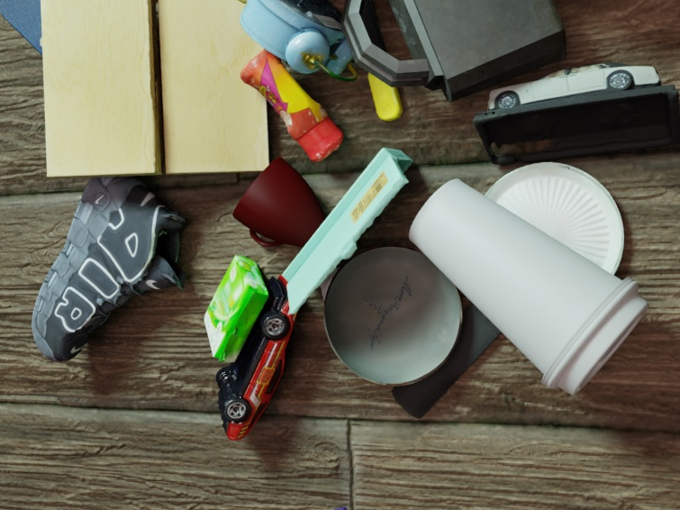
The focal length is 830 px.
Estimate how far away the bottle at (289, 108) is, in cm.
92.3
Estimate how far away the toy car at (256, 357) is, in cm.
95.3
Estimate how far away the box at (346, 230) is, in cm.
88.2
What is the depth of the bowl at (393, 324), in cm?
89.5
